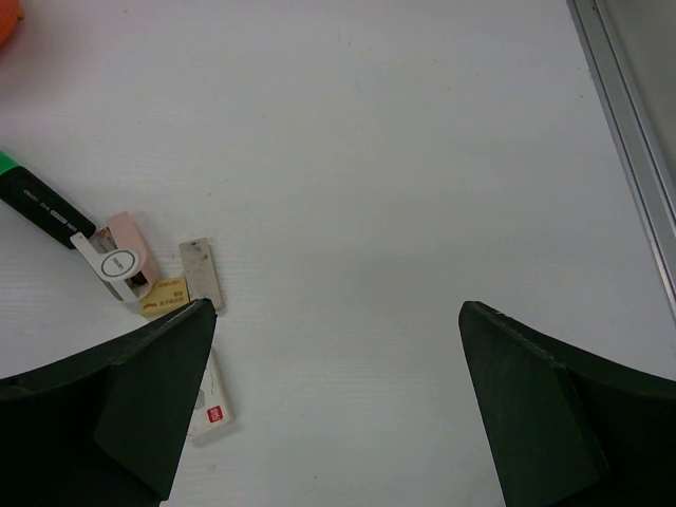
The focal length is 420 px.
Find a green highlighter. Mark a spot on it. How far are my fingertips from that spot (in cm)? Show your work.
Where the fingertips would meet: pixel (334, 310), depth ≈ 14.9 cm
Green highlighter: pixel (24, 192), depth ≈ 29.2 cm
Ahead = object depth - fingertip depth = 29.2 - 14.9 = 14.3 cm
Right of the fingertips ≈ -22.0 cm
Down from the fingertips ≈ -6.3 cm
Straight-line distance = √(ahead² + right² + down²) = √(14.3² + (-22.0)² + (-6.3)²) = 27.0 cm
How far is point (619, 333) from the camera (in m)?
0.335
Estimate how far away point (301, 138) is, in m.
0.361
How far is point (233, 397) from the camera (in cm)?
27.6
